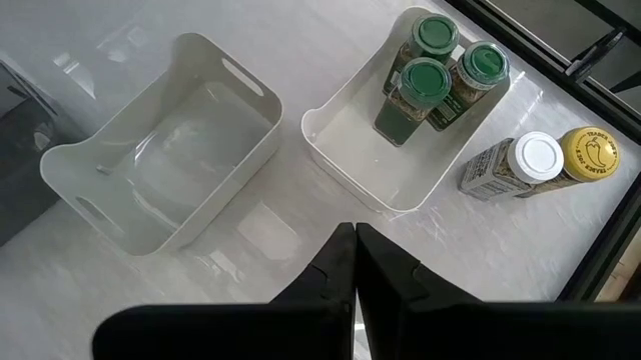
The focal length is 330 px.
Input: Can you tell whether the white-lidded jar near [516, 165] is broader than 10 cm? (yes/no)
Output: no
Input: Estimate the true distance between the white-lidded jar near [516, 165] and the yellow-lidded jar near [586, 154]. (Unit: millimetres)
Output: 62
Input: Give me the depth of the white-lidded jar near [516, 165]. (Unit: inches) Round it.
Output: 11
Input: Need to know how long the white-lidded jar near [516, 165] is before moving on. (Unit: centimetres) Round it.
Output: 11
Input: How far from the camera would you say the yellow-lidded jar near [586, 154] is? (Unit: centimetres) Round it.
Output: 28
